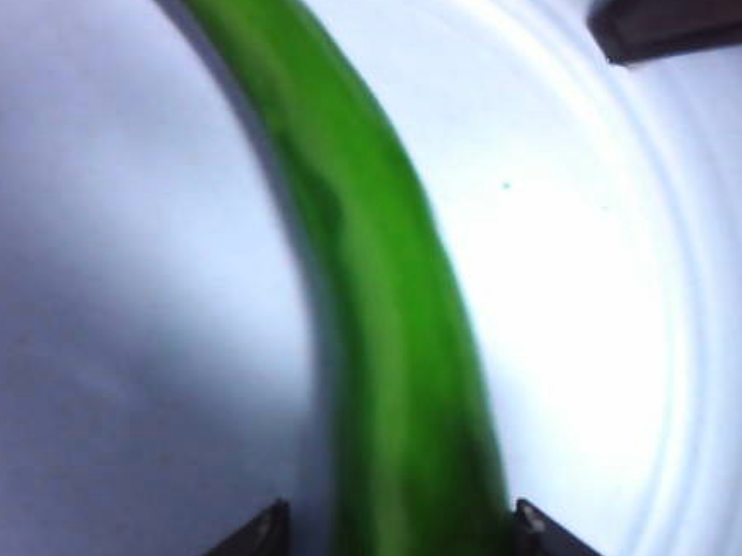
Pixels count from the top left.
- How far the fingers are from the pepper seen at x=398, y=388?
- About 2.4 centimetres from the pepper seen at x=398, y=388.
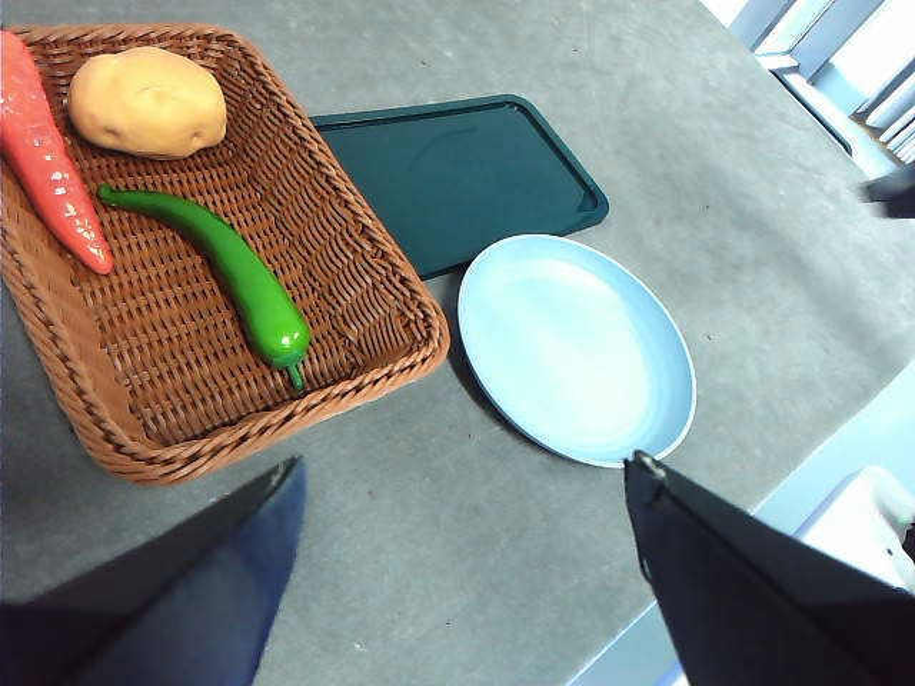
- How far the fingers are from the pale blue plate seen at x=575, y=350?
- About 37.9 centimetres from the pale blue plate seen at x=575, y=350.
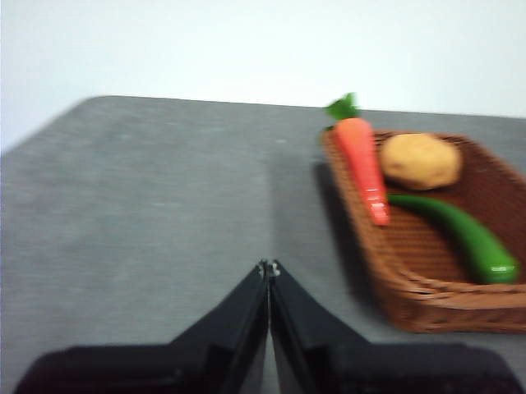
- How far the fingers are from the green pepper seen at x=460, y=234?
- About 25.9 centimetres from the green pepper seen at x=460, y=234.
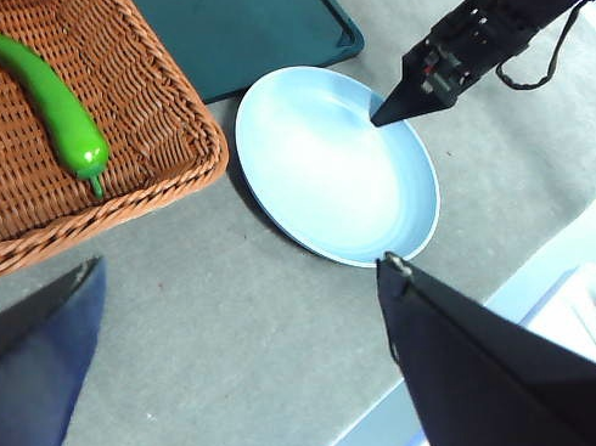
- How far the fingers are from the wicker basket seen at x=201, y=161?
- About 24.5 centimetres from the wicker basket seen at x=201, y=161.
